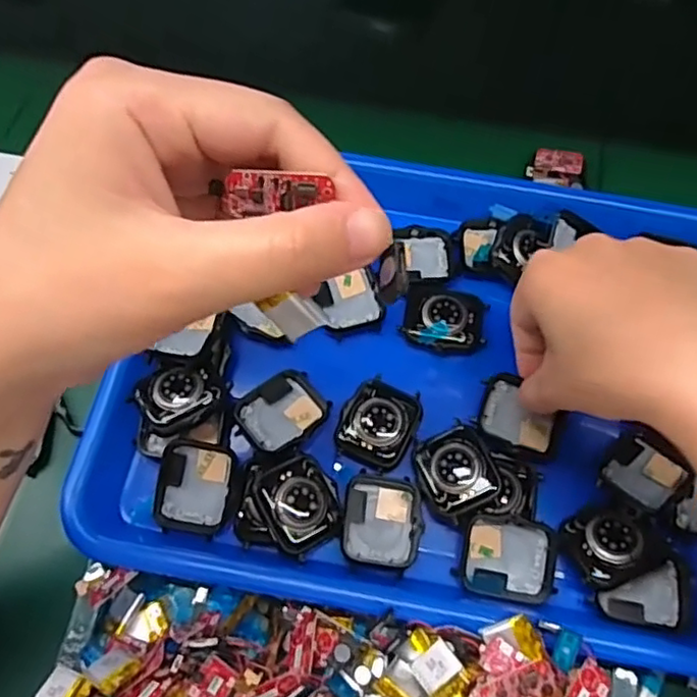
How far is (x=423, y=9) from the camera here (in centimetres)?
101.1

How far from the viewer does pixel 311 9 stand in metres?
0.999

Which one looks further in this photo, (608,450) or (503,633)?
(608,450)

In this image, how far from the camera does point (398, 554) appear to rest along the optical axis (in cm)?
30.7

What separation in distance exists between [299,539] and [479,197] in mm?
216

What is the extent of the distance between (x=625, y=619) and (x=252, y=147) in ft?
0.878

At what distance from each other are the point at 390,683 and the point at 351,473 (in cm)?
9.5

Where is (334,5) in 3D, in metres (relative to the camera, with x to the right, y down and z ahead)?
(-0.021, -0.524, 0.993)

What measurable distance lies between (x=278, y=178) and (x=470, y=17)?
3.344ft

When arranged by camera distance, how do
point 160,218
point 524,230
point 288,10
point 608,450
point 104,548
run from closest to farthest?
point 160,218, point 104,548, point 608,450, point 524,230, point 288,10

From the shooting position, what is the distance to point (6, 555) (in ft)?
1.091

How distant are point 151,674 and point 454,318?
0.733 feet

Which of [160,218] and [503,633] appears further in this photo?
[503,633]

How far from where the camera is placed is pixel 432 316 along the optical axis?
13.83 inches

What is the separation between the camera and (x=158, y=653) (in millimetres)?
283

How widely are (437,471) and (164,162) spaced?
0.210m

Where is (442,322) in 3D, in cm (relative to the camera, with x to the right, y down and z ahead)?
(5.1, -1.4, 34.9)

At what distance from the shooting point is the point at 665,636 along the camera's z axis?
292 millimetres

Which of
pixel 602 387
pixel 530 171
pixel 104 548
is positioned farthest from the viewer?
pixel 530 171

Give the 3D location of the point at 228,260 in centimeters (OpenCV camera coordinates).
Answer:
(-2.7, -2.0, 14.6)

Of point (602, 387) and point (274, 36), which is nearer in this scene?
point (602, 387)

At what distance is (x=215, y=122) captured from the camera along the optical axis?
0.155 metres

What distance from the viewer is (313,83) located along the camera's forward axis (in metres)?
1.061
